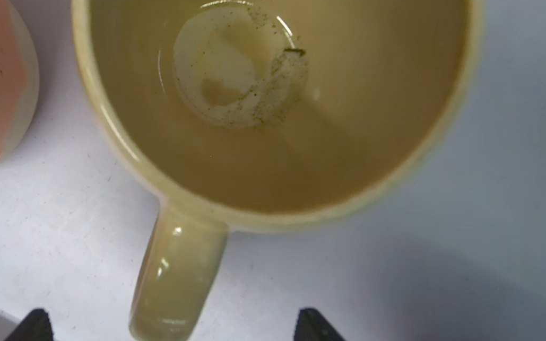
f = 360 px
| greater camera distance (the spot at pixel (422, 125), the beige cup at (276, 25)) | beige cup at (276, 25) |
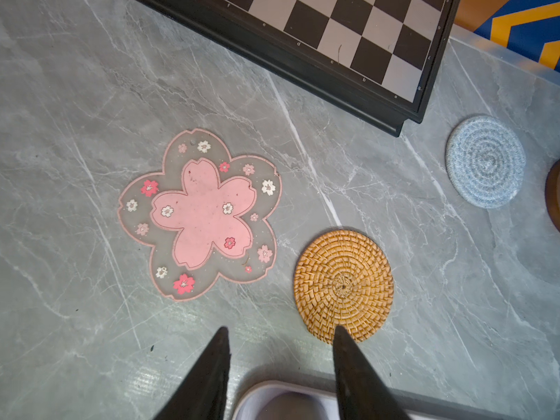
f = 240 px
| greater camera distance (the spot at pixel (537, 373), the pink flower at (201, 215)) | spot at pixel (537, 373) |
